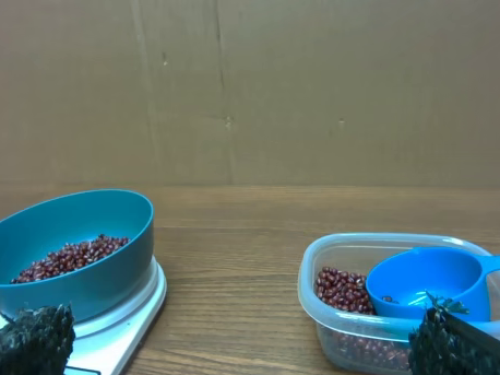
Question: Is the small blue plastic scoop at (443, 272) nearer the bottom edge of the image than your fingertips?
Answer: Nope.

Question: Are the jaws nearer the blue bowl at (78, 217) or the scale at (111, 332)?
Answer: The scale — that one's closer.

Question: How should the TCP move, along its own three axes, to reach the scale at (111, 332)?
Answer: The TCP reaches the scale at (111, 332) after a tool-frame translation of 123 millimetres left, 172 millimetres down and 163 millimetres forward.

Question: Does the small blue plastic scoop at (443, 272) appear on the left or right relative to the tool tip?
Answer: Going by the photo, right.

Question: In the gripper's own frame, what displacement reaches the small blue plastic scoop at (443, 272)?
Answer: You'd move 166 millimetres right, 114 millimetres down and 175 millimetres forward.

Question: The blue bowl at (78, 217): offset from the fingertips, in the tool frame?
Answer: Measured from the fingertips in gripper coordinates, the blue bowl at (78, 217) lies 199 millimetres left, 121 millimetres down and 287 millimetres forward.

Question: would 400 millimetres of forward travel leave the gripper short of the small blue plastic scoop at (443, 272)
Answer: Nope.

